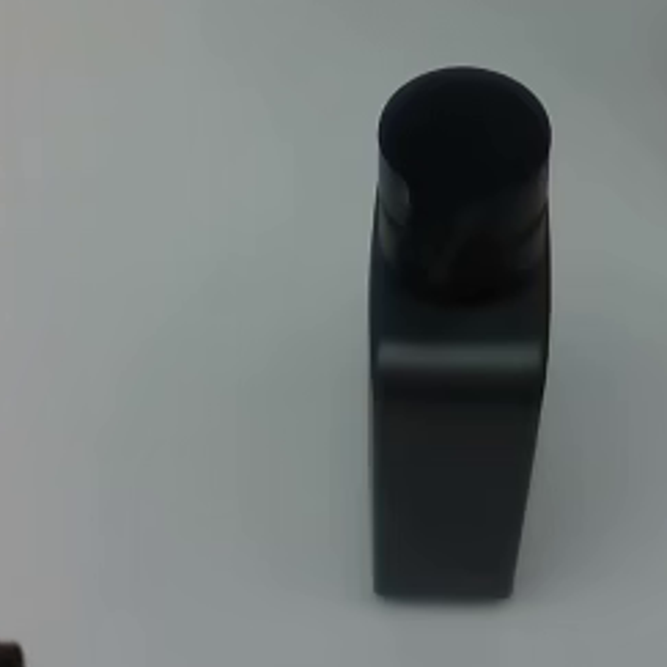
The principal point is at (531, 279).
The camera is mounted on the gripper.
Camera-frame coordinates of the dark pump bottle (x right, y up, z backward), in mm? -> (-11, 5, -284)
